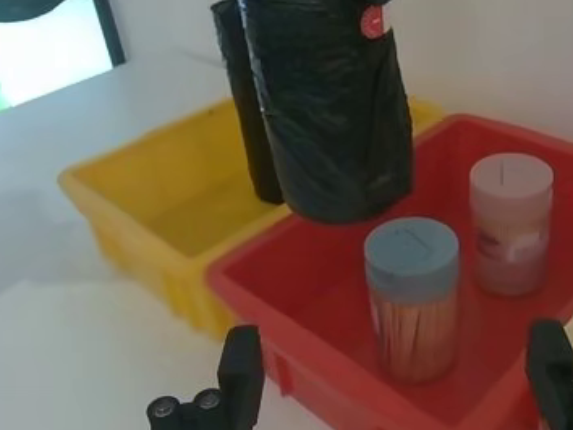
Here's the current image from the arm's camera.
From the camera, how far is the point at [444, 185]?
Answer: 18.9 in
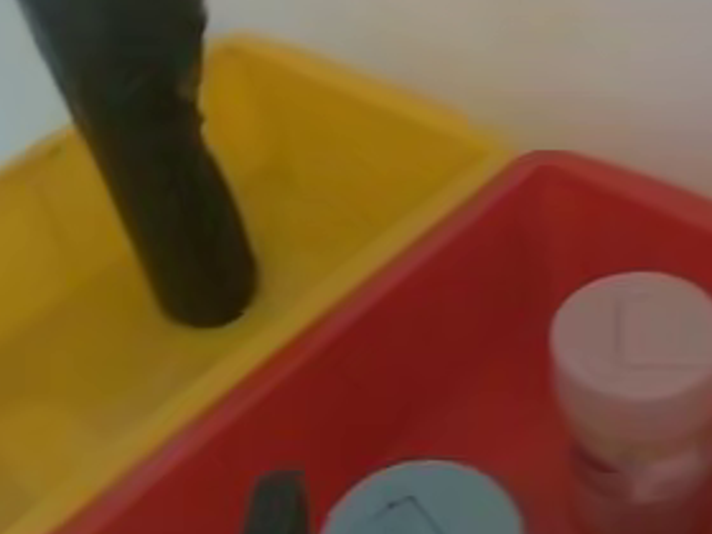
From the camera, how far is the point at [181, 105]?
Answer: 15.1 in
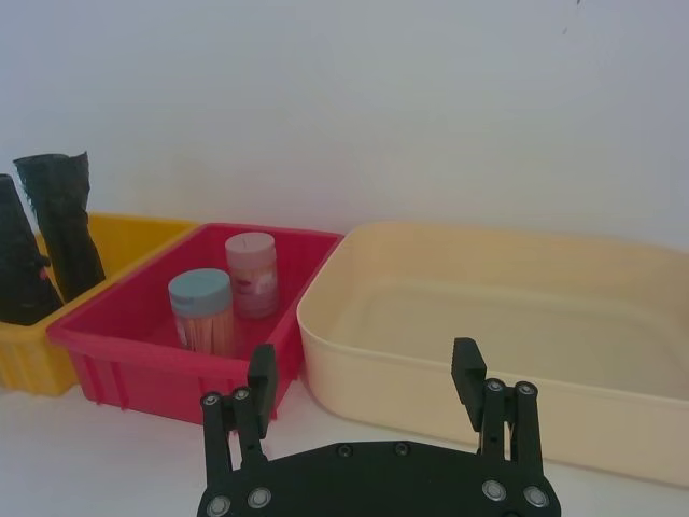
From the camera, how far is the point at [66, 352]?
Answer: 13.7 in
